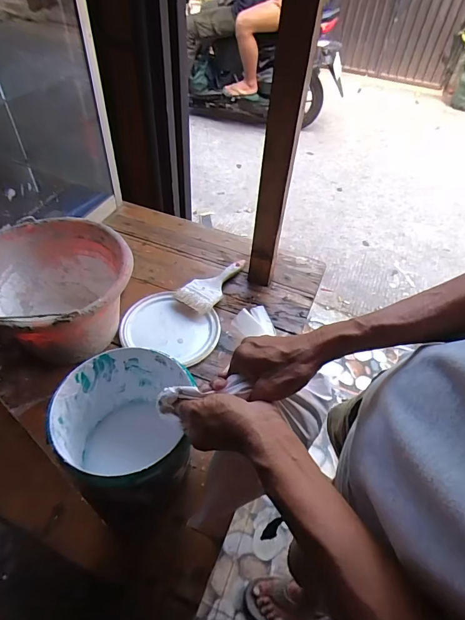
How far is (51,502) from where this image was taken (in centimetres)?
23.8

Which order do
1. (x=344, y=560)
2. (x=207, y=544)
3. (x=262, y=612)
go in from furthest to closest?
1. (x=262, y=612)
2. (x=207, y=544)
3. (x=344, y=560)

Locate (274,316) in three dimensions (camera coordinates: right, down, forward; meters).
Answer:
(0.084, 0.013, 0.741)

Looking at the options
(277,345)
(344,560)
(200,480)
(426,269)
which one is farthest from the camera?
(426,269)

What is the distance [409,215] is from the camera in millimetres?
2534

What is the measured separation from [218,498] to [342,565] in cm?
16.9

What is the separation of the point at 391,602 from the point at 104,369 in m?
0.385

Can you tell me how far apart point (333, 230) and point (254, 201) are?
0.569 metres

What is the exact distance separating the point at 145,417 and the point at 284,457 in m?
0.367

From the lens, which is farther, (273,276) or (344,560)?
(273,276)

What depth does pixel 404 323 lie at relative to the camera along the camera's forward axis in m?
0.340

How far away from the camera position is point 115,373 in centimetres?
50.6

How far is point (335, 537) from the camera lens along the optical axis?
0.873 feet

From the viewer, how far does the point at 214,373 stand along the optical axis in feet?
2.128

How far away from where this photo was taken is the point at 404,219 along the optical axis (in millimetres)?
2515

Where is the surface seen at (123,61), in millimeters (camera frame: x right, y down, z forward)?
(-313, -713, 1064)

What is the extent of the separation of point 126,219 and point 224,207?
166.0cm

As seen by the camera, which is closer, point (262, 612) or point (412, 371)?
point (412, 371)

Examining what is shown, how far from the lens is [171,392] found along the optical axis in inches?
15.69

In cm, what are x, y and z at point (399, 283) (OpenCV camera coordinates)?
(94.4, -15.0, 209.3)

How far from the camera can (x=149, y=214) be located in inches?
37.20

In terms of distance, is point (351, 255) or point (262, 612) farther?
point (351, 255)

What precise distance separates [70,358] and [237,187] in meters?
2.234
